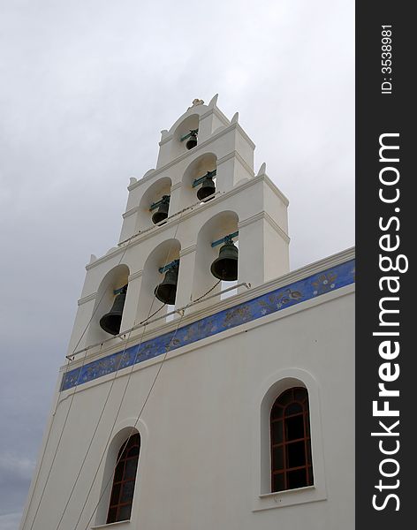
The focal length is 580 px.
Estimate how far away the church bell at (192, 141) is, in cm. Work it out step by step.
Edge pixels: (191, 131), (191, 149)
True size ~ 37.5 cm
Size in the image = 149 - 131 = 18 px
Distance = focal length * true size / size in the image = 580 * 37.5 / 18 = 1208.3 cm
